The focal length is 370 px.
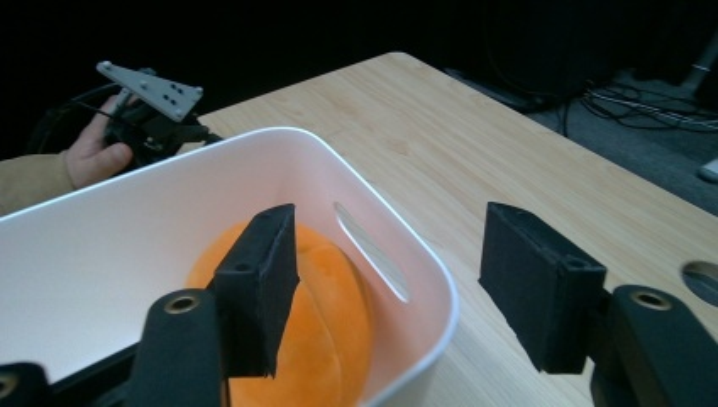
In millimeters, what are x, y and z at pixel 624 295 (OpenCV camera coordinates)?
(47, 16, 64)

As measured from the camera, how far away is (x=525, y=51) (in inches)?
59.73

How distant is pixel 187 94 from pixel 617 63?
2042 mm

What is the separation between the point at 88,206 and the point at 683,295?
0.444 meters

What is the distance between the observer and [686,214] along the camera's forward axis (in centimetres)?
36.9

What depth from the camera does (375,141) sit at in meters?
0.474

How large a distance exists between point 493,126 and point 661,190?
0.641 feet

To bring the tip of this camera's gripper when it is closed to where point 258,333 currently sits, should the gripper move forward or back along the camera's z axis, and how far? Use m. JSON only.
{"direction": "back", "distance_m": 0.043}

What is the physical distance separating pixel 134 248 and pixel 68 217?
0.043m

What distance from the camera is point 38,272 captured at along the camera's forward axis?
0.215 meters

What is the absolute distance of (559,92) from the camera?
1.562 meters

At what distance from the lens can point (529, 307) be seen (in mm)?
80

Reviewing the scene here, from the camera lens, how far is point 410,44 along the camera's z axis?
5.377 feet

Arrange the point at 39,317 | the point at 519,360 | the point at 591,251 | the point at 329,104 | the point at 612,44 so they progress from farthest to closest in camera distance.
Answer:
the point at 612,44, the point at 329,104, the point at 591,251, the point at 519,360, the point at 39,317

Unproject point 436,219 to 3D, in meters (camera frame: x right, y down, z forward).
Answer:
(0.080, 0.017, 0.378)

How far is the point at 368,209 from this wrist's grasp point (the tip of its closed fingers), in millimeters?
94

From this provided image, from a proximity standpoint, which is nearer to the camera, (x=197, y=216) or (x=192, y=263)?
(x=197, y=216)

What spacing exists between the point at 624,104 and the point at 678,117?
0.683 feet

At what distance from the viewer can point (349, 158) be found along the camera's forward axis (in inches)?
17.81

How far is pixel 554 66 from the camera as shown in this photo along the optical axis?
1478mm

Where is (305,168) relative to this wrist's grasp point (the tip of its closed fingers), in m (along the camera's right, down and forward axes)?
(-0.045, -0.030, 0.139)

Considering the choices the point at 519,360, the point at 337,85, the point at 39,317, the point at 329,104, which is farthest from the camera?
the point at 337,85

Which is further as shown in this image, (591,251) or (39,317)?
(591,251)

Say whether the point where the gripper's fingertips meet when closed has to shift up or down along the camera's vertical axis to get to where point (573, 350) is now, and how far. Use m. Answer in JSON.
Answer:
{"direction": "down", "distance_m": 0.023}

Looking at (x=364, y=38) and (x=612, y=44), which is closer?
(x=364, y=38)

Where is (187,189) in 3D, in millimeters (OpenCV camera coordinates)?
(-109, -9, 233)

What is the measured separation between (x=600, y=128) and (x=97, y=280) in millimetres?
1834
